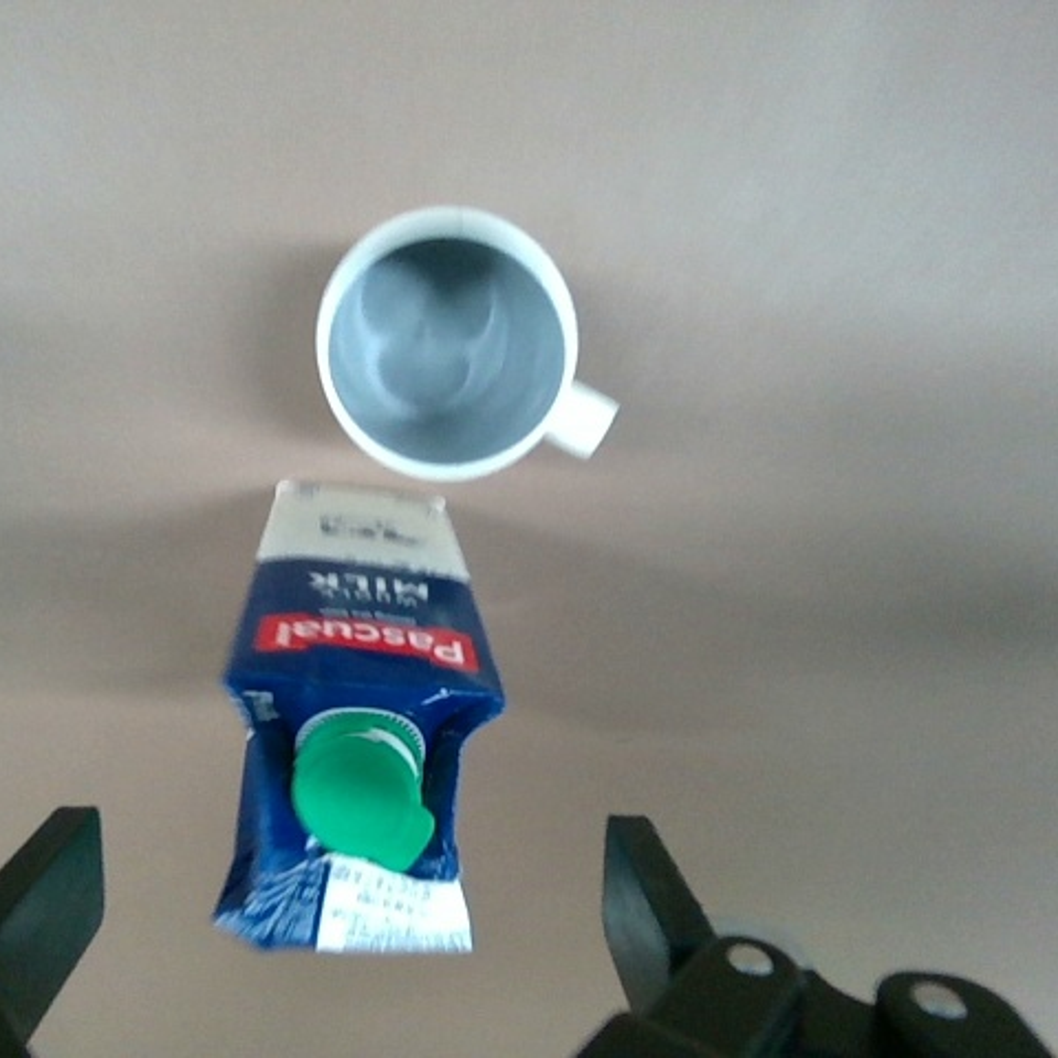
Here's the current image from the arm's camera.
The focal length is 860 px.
Input: In the OpenGL convention, where the camera looks down the negative z axis, which object has the more negative z value, the milk @ (358, 750) or the beige-grey cup @ (446, 342)?
Output: the beige-grey cup
Input: If the photo is cropped starting at the lower edge, would the milk @ (358, 750) be removed before the beige-grey cup @ (446, 342)?
Output: yes
